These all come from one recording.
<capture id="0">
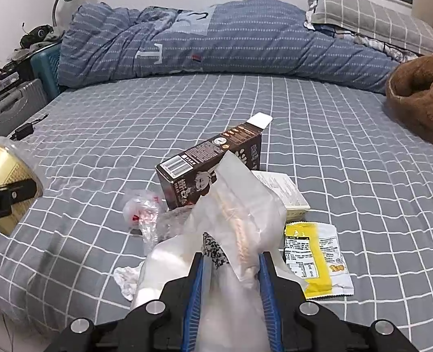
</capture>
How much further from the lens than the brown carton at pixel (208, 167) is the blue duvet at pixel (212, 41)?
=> Roughly 0.520 meters.
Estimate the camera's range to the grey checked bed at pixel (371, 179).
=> 0.398 meters from the camera.
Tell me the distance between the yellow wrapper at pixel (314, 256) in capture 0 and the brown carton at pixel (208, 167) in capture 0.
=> It comes to 0.173 meters.
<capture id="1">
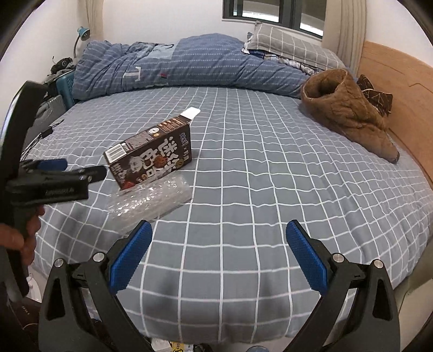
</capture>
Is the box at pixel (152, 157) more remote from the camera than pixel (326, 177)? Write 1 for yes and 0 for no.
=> 0
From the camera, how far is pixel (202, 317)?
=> Somewhere near 0.144 meters.
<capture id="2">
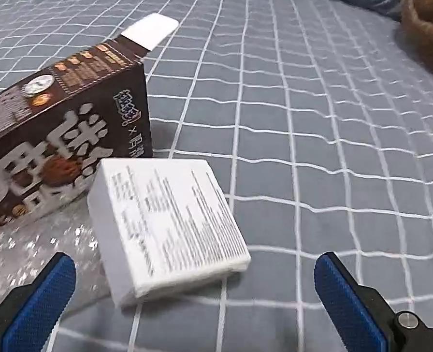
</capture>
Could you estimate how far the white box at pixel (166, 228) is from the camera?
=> It's about 0.141 meters away.
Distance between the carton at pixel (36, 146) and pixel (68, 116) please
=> Roughly 0.024 meters in a straight line.
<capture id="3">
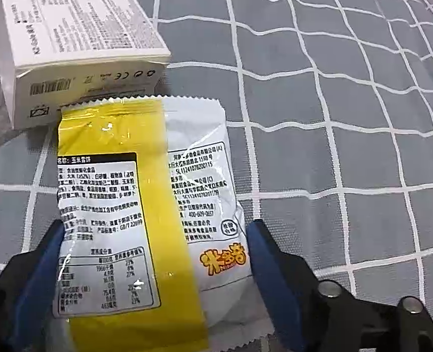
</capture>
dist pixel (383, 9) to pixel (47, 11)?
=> Best guess: 0.272 meters.
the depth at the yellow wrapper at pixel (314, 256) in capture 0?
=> The depth is 0.277 meters.
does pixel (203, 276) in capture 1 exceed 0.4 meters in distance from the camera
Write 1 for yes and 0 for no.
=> 0
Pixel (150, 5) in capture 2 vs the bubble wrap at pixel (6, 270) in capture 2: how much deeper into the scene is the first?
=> Looks like 0.347 meters.
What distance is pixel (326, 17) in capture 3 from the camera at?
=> Roughly 0.202 meters from the viewpoint.
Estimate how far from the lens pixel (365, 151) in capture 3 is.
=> Looks like 0.157 meters.
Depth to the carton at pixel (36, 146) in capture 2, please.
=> It's 0.135 meters away.
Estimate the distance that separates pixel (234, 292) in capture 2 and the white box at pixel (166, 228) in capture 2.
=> Best guess: 0.066 meters.
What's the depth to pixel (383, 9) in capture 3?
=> Roughly 0.225 meters from the viewpoint.
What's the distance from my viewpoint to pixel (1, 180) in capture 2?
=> Around 0.130 meters.
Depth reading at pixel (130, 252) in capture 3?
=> Approximately 0.098 meters.
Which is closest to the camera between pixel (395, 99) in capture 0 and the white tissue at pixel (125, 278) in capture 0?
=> The white tissue at pixel (125, 278) in capture 0 is in front.
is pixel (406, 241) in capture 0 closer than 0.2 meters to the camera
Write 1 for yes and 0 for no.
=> 0
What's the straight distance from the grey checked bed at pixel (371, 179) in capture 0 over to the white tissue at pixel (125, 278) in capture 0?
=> About 0.430 meters.
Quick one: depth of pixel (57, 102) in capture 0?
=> Looks like 0.914 meters.
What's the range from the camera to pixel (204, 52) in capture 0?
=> 0.863 meters.
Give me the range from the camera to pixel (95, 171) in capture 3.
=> Estimated at 0.105 meters.
